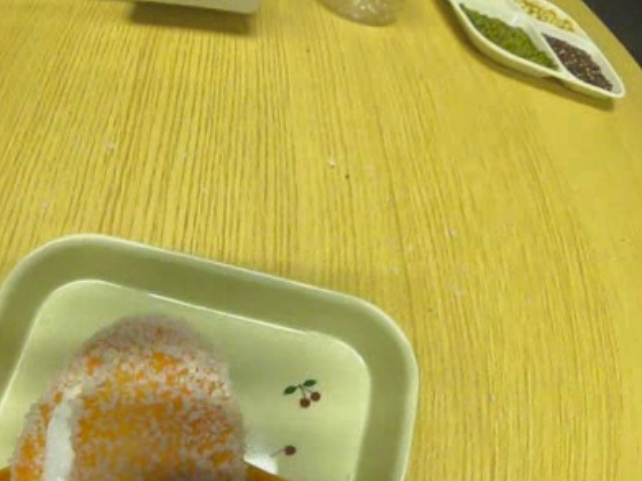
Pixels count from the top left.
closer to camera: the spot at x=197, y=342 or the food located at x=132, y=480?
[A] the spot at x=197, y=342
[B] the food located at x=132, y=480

B

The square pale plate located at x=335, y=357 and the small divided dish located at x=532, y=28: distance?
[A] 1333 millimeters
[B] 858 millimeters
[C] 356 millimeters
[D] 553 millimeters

C

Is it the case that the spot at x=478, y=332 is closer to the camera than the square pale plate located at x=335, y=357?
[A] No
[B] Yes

A

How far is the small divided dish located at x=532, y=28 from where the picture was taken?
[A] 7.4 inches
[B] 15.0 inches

B

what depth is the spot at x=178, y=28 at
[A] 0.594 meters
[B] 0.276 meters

B

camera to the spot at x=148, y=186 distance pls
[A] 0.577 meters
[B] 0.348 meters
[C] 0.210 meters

C

